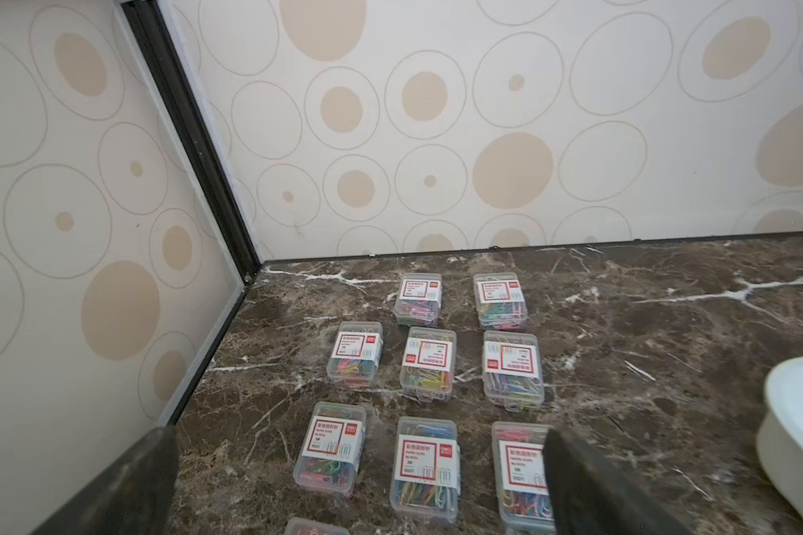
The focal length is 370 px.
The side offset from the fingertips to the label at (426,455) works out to 2.2 inches right.
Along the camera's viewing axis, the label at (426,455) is 11.8 inches out.
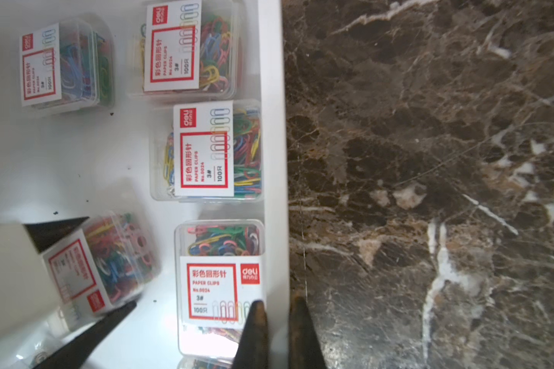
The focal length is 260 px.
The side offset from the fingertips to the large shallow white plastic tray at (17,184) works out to 8.0 inches left.
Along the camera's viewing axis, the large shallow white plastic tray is 7.9 inches out.
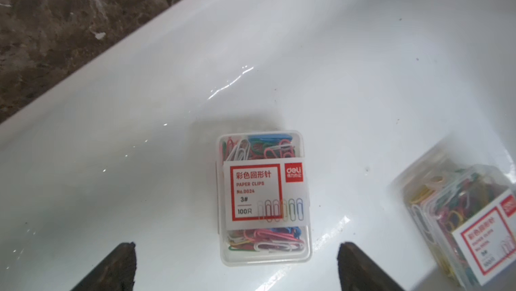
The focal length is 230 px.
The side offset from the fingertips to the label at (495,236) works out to 6.1 inches right.
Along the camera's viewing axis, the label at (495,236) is 5.4 inches out.
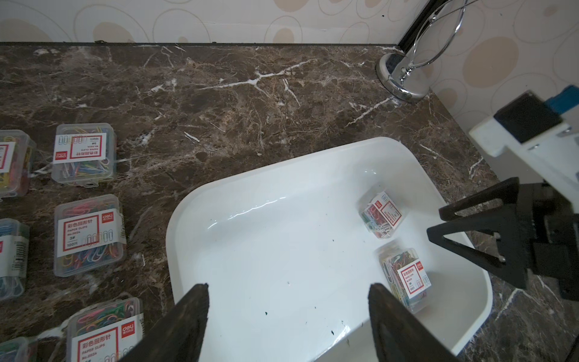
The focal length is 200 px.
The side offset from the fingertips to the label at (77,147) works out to 9.5 inches left.
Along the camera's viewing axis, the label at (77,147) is 9.2 inches out.
